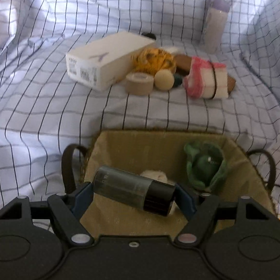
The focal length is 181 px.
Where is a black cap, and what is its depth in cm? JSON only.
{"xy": [159, 197], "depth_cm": 12.3}
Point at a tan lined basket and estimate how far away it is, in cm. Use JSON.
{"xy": [132, 143], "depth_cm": 27.9}
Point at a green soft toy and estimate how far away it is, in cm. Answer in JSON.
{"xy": [204, 166], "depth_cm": 24.0}
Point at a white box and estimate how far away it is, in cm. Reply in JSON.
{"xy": [106, 58], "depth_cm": 27.7}
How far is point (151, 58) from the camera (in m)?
0.311
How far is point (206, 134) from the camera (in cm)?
27.8
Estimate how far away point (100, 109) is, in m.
0.276
